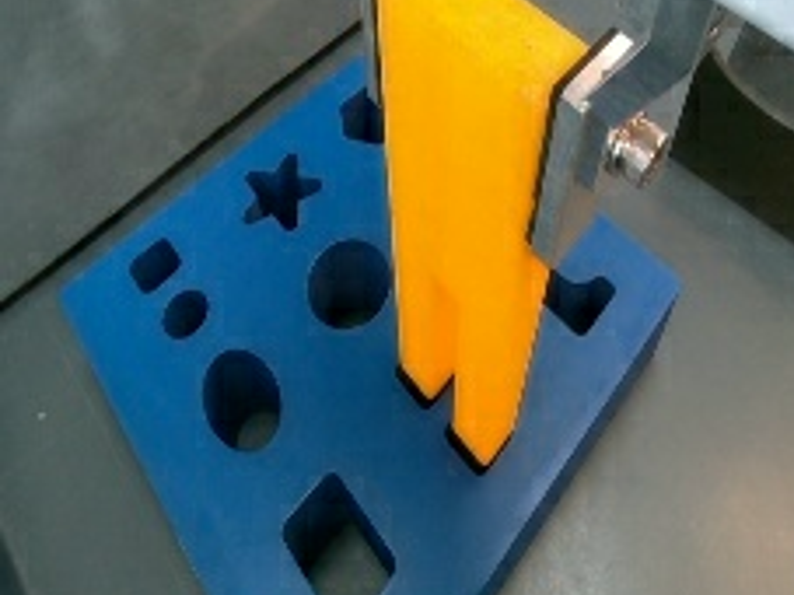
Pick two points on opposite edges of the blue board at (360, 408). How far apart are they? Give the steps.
Actual size ≈ 24.3 cm
Endpoints: (117, 246), (536, 526)
Apparent size = √((536 − 117)² + (526 − 246)²) = 504 px
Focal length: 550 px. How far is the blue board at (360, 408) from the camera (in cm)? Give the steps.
Distance = focal length × actual size ÷ apparent size = 550 × 24.3 ÷ 504 = 26.5 cm
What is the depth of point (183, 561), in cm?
26.5
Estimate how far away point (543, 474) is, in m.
0.23
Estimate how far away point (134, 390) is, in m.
0.26
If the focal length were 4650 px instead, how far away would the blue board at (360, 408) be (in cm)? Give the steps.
Distance = focal length × actual size ÷ apparent size = 4650 × 24.3 ÷ 504 = 224.2 cm
